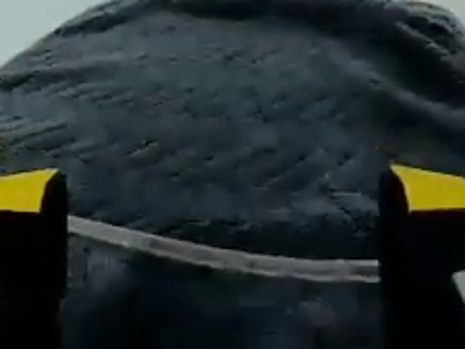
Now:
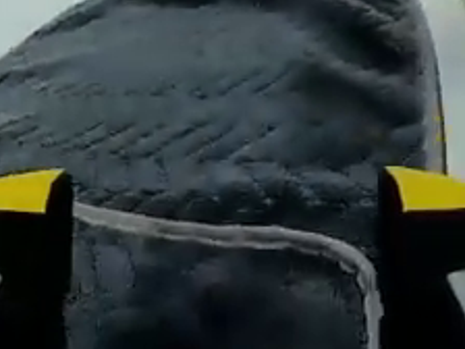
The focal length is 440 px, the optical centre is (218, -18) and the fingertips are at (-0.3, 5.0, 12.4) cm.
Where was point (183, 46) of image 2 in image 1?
[234, 63]
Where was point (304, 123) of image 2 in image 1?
[380, 153]
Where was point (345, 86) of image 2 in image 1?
[418, 117]
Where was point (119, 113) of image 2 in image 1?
[170, 131]
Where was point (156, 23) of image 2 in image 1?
[199, 35]
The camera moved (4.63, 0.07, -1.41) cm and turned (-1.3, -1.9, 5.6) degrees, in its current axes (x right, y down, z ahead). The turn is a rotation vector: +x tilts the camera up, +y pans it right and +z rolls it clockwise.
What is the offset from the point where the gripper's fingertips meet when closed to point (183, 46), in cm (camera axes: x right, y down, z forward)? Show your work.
Same point in image 1: (234, 63)
Lens distortion: small
Corrected for the turn = (234, 63) rotated by (1.3, 1.9, -5.6) degrees = (256, 50)
Shift in x = 256 - 183 = 73 px
Pixels from centre = 256 - 218 = 38 px
Depth = (focal length * move right - pixels from centre * move ahead) / shift = (440 * 4.63 - 38 * (-1.41)) / 73 = (2037.2 - (-53.58)) / 73 = 2090.78 / 73 = 28.6 cm
Right of the camera = (x - centre x) * depth / focal length = (183 - 218) * 28.6 / 440 = -2.3 cm
Down from the camera = (y - centre y) * depth / focal length = (46 - (-18)) * 28.6 / 440 = 4.2 cm
Offset = (right, down, depth) - fingertips = (-2.3, 4.2, 28.6) - (-0.3, 5.0, 12.4) = (-2.0, -0.8, 16.2) cm
Between the fingers? no
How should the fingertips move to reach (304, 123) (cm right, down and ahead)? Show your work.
Same point in image 1: (380, 153)
Lens distortion: too large to triangulate
Depth by eye: about 18.8 cm
Right of the camera: about 3.8 cm
Down from the camera: about 6.3 cm
Offset = (right, down, depth) - fingertips = (3.8, 6.3, 18.8) - (-0.3, 5.0, 12.4) = (4.1, 1.3, 6.4) cm
Between the fingers? no
